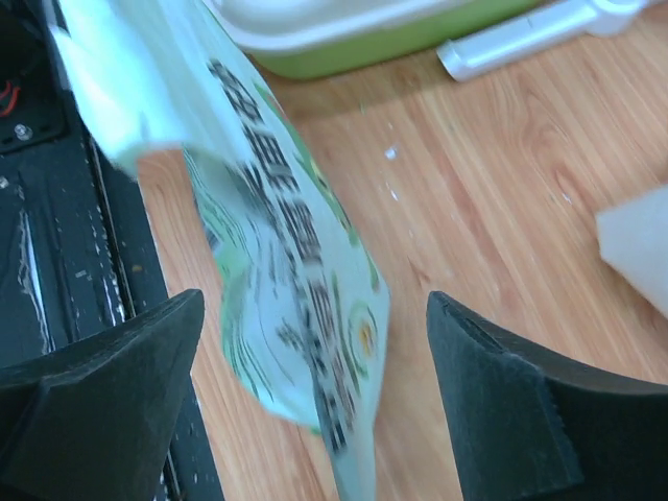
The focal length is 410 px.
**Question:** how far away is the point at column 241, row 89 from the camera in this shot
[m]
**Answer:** 0.161

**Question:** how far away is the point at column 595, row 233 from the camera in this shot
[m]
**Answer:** 0.345

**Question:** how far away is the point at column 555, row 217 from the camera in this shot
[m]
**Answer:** 0.350

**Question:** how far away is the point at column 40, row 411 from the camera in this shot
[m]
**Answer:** 0.066

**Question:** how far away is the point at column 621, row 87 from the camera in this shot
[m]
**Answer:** 0.385

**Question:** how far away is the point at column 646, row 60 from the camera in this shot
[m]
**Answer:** 0.393

